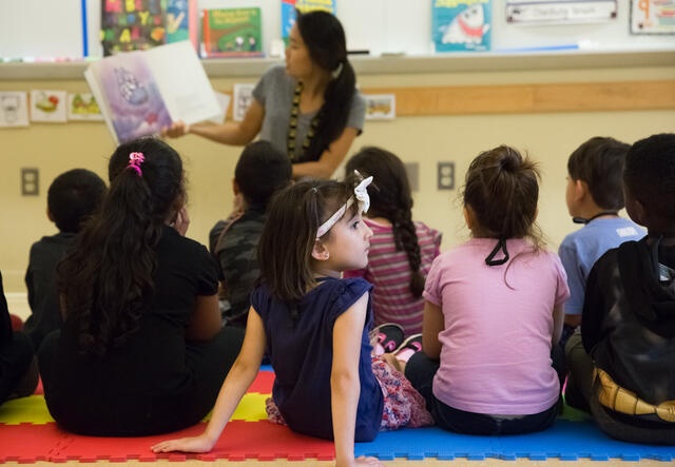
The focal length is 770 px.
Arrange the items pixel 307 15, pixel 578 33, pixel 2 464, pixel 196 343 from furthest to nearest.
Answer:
pixel 578 33 > pixel 307 15 > pixel 196 343 > pixel 2 464

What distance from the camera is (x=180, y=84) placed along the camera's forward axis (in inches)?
130

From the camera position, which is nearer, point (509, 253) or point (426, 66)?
point (509, 253)

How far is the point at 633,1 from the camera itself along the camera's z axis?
3.69 metres

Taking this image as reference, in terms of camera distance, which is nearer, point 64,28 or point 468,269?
point 468,269

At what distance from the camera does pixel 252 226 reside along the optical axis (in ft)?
8.21

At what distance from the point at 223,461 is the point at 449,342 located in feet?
1.88

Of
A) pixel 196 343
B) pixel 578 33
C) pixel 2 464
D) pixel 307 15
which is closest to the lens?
pixel 2 464

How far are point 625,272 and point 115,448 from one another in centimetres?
120

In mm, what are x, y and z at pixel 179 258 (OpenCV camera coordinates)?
(-362, 58, 1761)

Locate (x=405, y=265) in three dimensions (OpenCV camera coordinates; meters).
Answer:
(0.21, 0.10, 2.37)

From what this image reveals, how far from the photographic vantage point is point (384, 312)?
2.46 metres

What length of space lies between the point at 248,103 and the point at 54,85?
106cm

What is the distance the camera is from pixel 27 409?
206cm

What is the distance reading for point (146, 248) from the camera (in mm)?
1712

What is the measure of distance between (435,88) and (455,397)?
2.39 meters

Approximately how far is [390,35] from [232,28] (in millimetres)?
799

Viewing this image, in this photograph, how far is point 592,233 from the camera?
2141 millimetres

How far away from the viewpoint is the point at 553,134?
12.7 feet

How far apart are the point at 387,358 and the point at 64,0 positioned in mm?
2918

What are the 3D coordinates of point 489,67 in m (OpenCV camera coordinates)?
(0.76, -0.82, 3.81)

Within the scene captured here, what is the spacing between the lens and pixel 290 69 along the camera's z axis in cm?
310

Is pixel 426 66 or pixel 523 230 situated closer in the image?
pixel 523 230
